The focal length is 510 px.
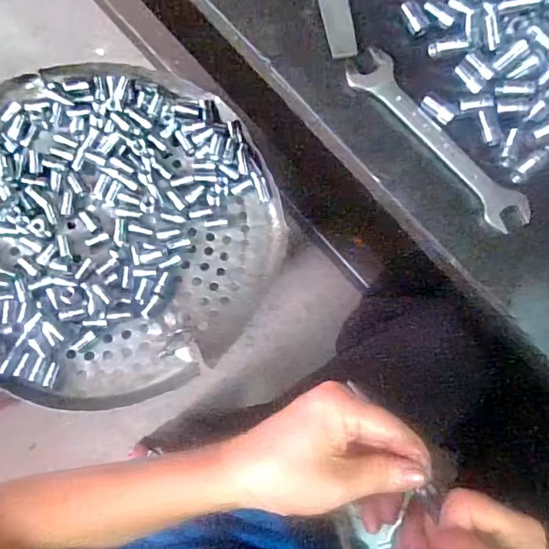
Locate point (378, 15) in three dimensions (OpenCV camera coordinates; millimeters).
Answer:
(82, -203, 420)

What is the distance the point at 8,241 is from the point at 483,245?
1.607 ft

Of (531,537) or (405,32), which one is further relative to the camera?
(405,32)

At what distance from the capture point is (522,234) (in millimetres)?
390

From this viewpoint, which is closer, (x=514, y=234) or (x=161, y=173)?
(x=514, y=234)

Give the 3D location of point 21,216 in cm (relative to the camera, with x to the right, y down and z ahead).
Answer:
(-27.6, -6.1, 55.7)

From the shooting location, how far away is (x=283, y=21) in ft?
1.382

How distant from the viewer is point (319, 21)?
41.9 centimetres

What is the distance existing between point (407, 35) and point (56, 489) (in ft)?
1.335

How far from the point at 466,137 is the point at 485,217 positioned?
2.51 inches

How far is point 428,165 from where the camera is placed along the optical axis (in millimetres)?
399

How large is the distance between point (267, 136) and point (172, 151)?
317 millimetres

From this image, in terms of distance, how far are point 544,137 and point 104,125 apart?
452 millimetres

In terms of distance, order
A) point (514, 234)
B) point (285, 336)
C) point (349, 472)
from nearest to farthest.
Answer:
point (349, 472) < point (514, 234) < point (285, 336)

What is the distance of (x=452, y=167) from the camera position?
1.301ft

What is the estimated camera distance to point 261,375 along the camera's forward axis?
0.935m

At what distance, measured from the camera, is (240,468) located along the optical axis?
0.275 m

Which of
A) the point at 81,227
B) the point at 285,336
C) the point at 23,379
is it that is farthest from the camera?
the point at 285,336

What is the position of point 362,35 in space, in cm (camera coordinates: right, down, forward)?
(6.9, -18.5, 41.6)

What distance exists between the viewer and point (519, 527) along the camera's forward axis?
0.274 m

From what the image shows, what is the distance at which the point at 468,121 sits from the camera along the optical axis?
39.9 centimetres

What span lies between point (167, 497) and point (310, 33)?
0.356 m

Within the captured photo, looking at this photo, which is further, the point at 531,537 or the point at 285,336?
the point at 285,336
